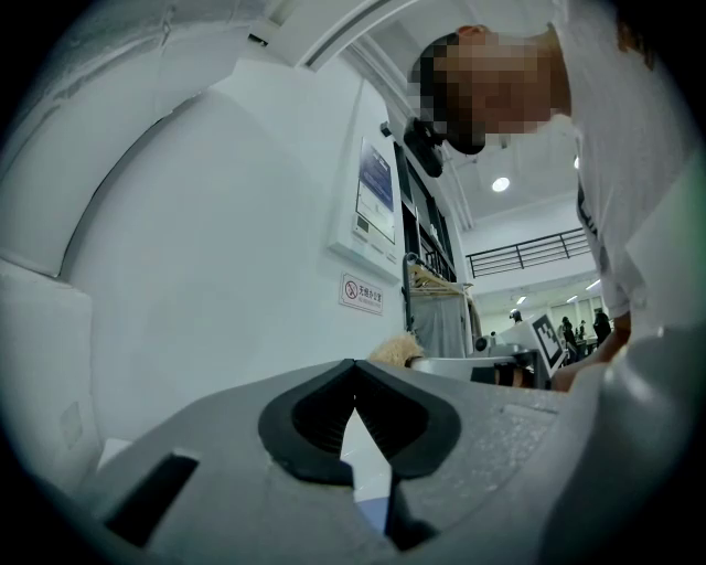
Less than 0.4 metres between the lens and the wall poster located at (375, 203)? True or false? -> False.
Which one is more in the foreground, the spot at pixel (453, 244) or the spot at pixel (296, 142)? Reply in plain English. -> It looks like the spot at pixel (296, 142) is nearer.
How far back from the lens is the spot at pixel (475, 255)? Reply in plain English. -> Close to 4.83 metres.
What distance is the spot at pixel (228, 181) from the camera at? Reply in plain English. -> About 0.31 metres from the camera.
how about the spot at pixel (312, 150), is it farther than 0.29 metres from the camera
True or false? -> True.
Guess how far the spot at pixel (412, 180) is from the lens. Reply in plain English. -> 3.33 metres, roughly.
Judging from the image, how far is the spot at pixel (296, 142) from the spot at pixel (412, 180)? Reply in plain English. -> About 3.67 metres apart.
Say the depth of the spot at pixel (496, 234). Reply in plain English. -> It's about 4.61 metres away.
